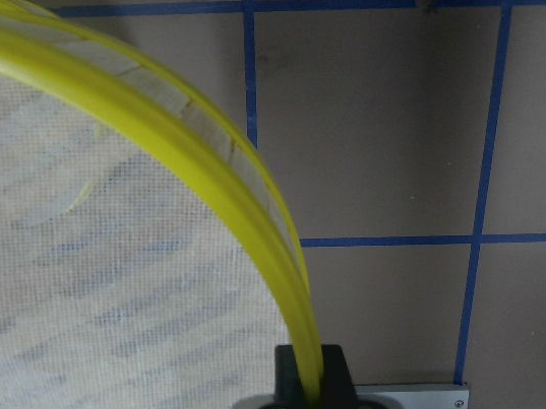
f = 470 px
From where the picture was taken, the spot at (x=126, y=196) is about 13.9 cm away.
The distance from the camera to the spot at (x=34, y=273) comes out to 15.1 cm.
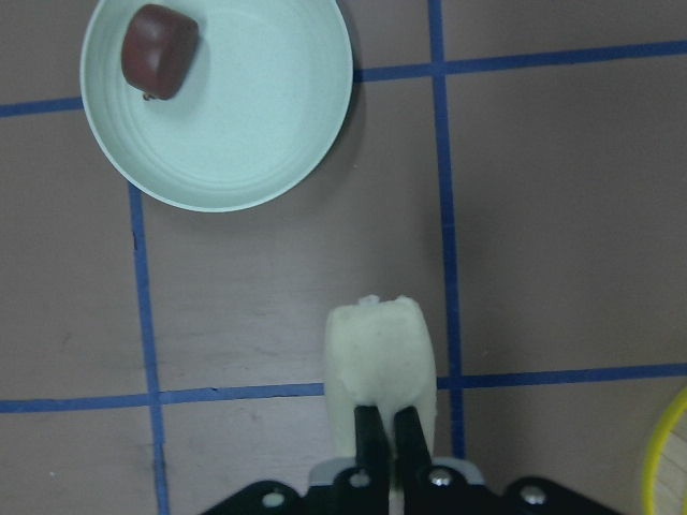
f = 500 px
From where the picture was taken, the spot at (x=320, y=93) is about 36.9 cm away.
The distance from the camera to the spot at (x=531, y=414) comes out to 38.3 cm.
